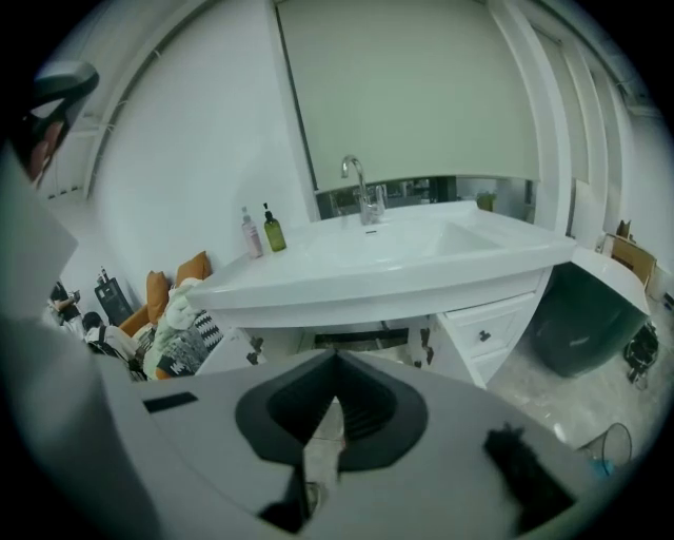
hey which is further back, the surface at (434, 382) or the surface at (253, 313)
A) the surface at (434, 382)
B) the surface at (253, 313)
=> B
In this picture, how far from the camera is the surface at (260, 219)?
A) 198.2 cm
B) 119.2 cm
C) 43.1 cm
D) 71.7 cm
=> D
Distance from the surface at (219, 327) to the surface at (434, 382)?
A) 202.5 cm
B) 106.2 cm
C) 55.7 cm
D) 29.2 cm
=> C
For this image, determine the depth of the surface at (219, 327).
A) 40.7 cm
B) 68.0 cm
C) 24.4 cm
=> A
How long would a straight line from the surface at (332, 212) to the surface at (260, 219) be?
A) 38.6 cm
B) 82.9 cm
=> A
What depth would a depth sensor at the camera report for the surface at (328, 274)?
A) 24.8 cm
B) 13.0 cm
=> A
